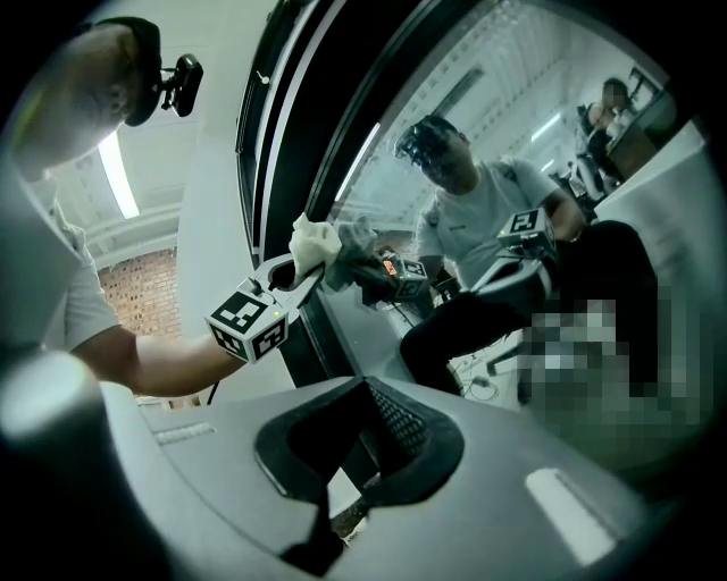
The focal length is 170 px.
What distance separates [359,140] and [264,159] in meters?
0.213

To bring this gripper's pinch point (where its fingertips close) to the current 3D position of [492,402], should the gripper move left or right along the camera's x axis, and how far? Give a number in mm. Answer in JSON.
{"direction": "right", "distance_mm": 616}

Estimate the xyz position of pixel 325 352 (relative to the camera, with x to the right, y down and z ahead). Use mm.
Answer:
(-131, 202, 533)

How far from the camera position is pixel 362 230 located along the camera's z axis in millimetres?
337

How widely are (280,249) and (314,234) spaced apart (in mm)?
256

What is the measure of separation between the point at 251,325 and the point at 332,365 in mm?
404

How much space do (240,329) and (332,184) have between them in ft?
1.067

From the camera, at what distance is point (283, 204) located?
327 millimetres

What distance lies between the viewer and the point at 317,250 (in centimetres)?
25.8

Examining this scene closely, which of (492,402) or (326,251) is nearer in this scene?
(326,251)

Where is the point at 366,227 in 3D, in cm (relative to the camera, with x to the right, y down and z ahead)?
(0.1, -12.9, 34.3)

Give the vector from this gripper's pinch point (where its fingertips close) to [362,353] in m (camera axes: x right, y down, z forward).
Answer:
(-0.004, 0.179, 0.502)

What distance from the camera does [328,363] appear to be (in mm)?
520

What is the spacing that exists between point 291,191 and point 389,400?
1.241 ft

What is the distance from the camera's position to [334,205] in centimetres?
39.6

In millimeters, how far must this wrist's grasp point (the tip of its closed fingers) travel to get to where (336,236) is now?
232

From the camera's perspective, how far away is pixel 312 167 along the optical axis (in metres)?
0.276

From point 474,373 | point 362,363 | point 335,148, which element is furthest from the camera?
point 474,373

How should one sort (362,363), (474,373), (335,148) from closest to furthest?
(335,148), (362,363), (474,373)

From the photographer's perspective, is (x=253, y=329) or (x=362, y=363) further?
(x=362, y=363)

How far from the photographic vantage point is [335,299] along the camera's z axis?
0.653 meters

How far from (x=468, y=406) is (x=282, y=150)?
1.214ft

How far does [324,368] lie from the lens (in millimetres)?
505

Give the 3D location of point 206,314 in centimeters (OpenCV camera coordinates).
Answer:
(-18.7, 2.9, 15.8)

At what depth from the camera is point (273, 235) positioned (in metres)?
0.393

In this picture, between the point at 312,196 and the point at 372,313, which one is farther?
the point at 372,313

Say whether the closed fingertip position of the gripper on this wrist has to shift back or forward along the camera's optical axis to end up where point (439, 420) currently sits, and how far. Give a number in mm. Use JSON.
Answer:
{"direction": "back", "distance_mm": 50}
